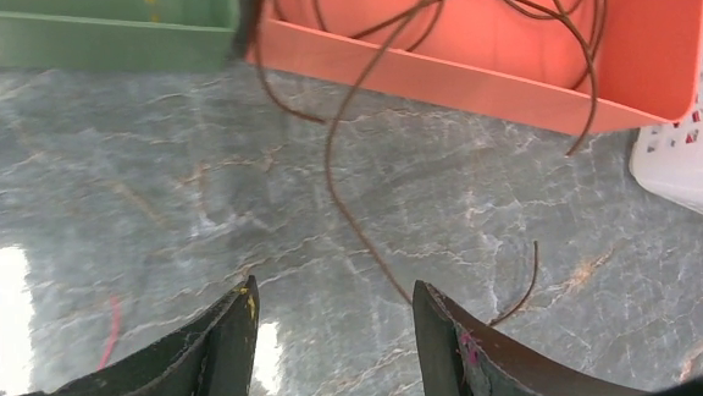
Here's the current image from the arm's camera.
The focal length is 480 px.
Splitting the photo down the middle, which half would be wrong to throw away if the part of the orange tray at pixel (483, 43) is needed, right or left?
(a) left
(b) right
b
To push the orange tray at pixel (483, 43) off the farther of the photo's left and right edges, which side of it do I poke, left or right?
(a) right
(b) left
a
